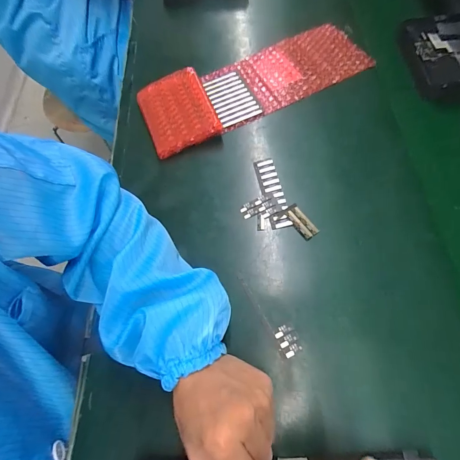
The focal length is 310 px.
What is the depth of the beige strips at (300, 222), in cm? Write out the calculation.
Edges: (288, 208), (313, 236)
Actual size ≈ 4.3 cm
Size in pixels = sqrt((313 - 288)^2 + (236 - 208)^2) = 38 px
Distance = focal length * actual size / size in pixels = 310 * 4.3 / 38 = 35.1 cm
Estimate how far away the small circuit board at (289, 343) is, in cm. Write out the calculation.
Edges: (282, 325), (293, 357)
Actual size ≈ 3.3 cm
Size in pixels = sqrt((293 - 282)^2 + (357 - 325)^2) = 34 px
Distance = focal length * actual size / size in pixels = 310 * 3.3 / 34 = 30.1 cm
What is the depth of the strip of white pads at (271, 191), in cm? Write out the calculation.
Edges: (270, 158), (275, 229)
Actual size ≈ 8.6 cm
Size in pixels = sqrt((275 - 270)^2 + (229 - 158)^2) = 71 px
Distance = focal length * actual size / size in pixels = 310 * 8.6 / 71 = 37.5 cm
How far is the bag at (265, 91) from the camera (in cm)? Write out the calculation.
Edges: (146, 126), (349, 37)
Actual size ≈ 32.5 cm
Size in pixels = sqrt((349 - 146)^2 + (126 - 37)^2) = 222 px
Distance = focal length * actual size / size in pixels = 310 * 32.5 / 222 = 45.4 cm
